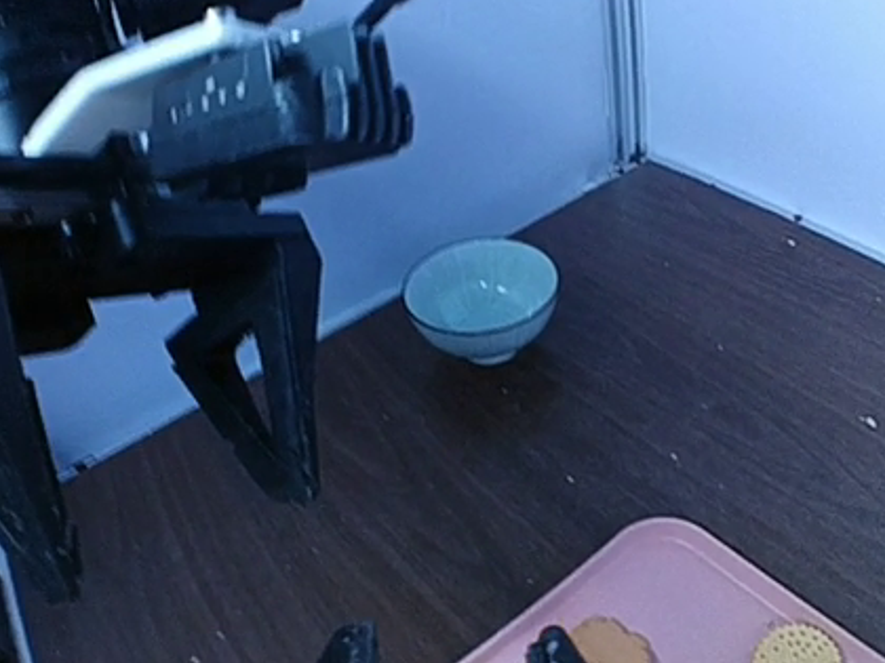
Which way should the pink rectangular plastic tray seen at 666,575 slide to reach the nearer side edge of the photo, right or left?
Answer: right
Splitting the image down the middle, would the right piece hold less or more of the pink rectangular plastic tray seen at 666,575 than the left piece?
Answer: more
